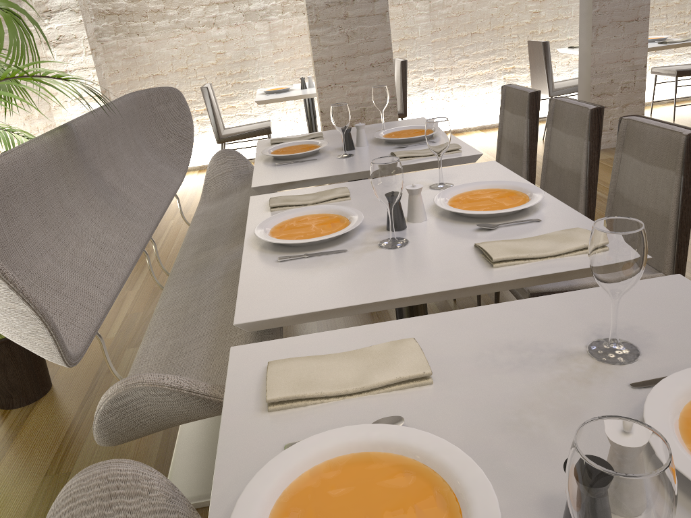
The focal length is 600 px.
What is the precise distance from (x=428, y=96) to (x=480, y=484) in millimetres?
5925

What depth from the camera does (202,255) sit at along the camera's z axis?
8.45 ft

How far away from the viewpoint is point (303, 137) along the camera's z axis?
3.11 m

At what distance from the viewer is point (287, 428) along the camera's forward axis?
0.92m

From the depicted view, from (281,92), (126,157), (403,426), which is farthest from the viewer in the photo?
(281,92)

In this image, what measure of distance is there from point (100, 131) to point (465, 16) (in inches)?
182

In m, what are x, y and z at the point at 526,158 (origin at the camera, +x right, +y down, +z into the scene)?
(0.88, -0.37, 2.90)

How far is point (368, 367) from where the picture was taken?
1.02 metres

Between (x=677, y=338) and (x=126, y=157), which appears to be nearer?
(x=677, y=338)

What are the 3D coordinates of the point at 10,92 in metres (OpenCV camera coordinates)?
(-1.31, -0.55, 2.34)

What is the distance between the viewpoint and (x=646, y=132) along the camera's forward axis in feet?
6.36

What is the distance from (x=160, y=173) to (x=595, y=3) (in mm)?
3705

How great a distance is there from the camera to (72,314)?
1.63 metres

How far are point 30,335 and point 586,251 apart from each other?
124cm

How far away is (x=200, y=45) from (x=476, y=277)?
5270mm

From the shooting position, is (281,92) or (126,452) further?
(281,92)

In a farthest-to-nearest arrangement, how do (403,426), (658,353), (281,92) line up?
1. (281,92)
2. (658,353)
3. (403,426)

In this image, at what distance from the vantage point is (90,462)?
208cm

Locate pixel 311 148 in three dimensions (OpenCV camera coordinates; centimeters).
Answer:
(-16, -40, 282)

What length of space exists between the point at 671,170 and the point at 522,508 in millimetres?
1452

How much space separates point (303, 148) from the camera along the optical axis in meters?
2.82

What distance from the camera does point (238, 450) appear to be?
2.91ft

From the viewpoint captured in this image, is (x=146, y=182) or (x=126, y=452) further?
(x=146, y=182)
